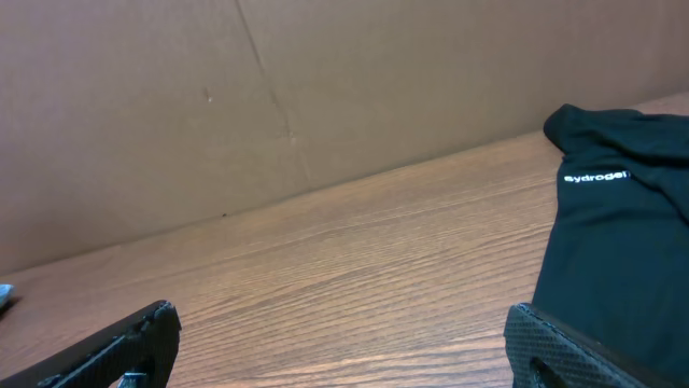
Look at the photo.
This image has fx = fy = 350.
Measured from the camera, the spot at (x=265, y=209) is 65 cm away.
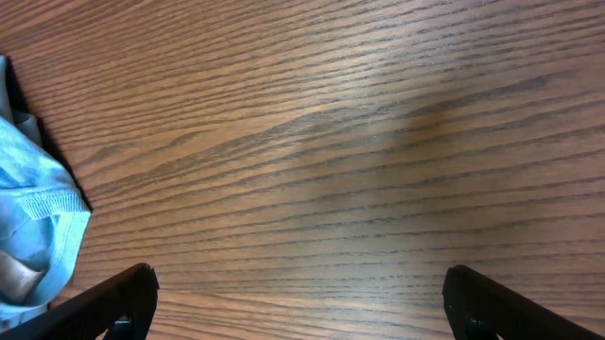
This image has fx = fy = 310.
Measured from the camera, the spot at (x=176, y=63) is 19 cm away.
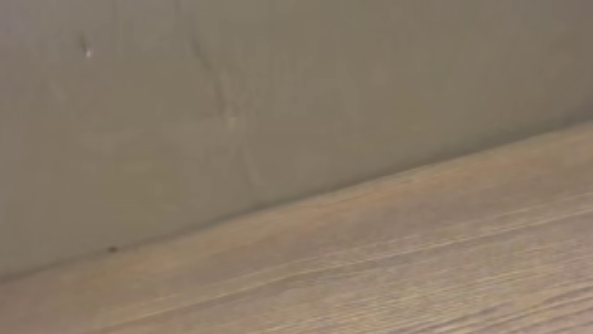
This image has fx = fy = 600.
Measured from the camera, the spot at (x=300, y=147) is 62 cm away.
